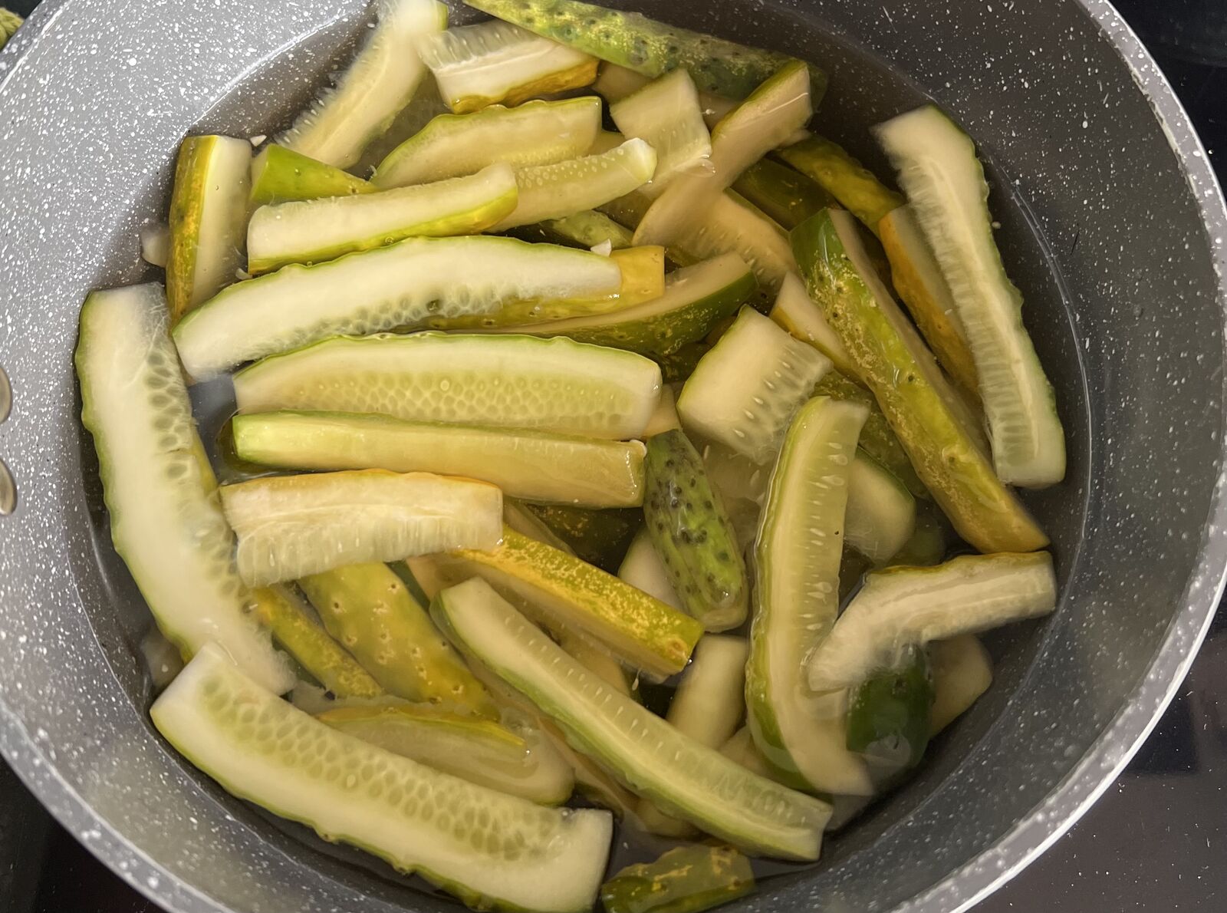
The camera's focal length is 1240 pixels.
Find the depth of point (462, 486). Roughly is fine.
25 cm
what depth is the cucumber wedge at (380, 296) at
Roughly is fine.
25 cm
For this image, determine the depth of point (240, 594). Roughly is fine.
25 cm
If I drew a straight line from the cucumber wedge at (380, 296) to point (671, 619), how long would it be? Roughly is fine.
9 cm
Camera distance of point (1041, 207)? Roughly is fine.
27 cm
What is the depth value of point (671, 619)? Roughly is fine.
24 cm
